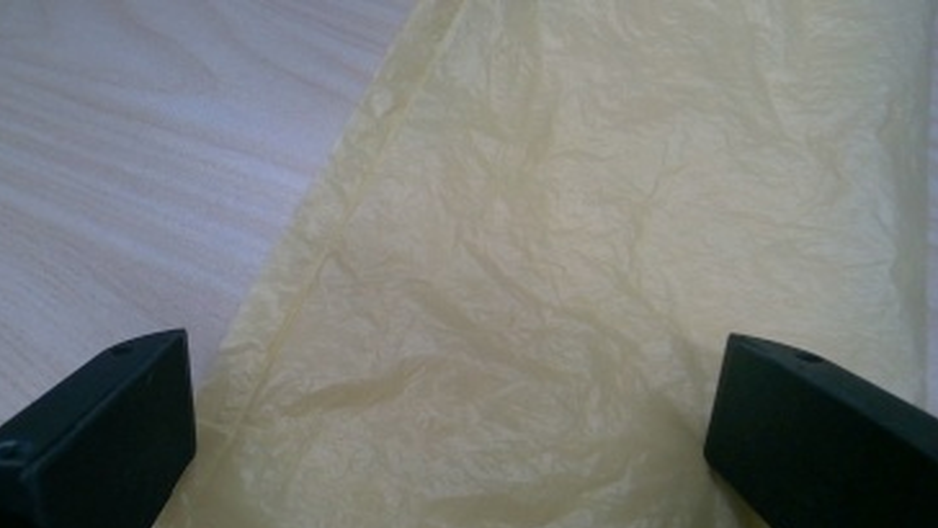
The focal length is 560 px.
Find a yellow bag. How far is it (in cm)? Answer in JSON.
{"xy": [570, 284], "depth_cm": 11.4}
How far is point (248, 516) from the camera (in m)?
0.10
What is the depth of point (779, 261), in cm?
11.5
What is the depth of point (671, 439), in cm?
10.2
